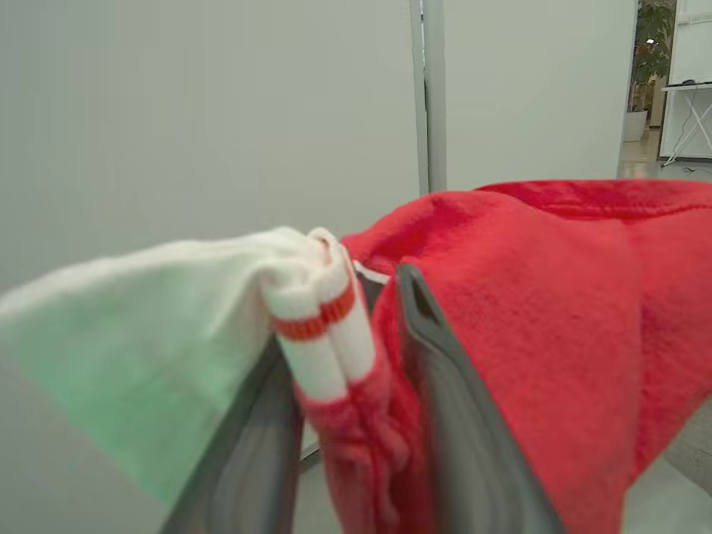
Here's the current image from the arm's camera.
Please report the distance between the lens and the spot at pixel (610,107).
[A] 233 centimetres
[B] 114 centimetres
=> B
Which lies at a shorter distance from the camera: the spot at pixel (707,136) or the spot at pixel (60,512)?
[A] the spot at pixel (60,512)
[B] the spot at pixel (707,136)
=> A
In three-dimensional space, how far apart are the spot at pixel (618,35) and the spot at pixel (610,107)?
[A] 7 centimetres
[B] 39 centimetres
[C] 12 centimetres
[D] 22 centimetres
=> D
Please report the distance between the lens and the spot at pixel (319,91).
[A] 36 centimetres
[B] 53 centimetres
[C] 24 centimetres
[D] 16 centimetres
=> B
